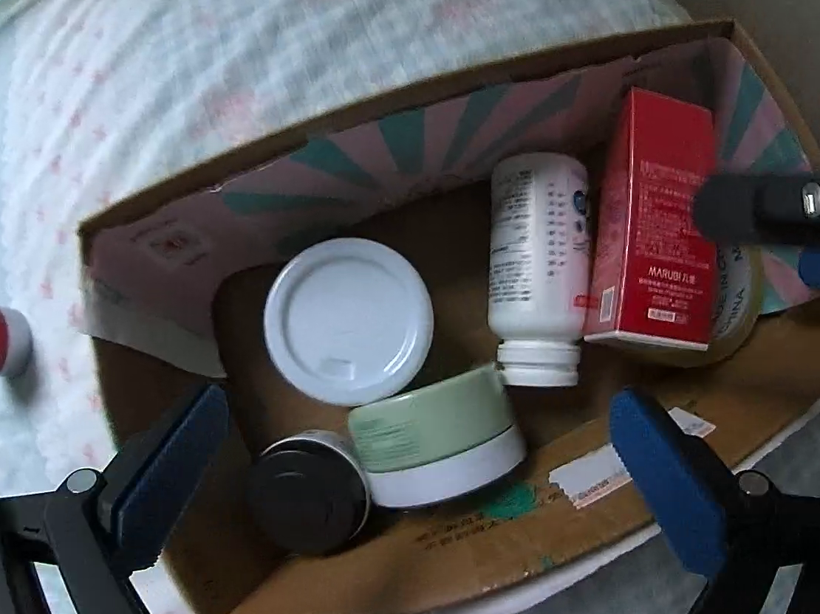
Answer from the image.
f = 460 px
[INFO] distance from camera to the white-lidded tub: 181mm
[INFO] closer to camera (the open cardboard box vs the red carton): the open cardboard box
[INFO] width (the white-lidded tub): 69mm
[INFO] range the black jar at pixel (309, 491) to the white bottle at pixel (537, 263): 138mm
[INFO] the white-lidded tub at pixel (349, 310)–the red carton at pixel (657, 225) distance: 125mm
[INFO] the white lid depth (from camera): 155mm
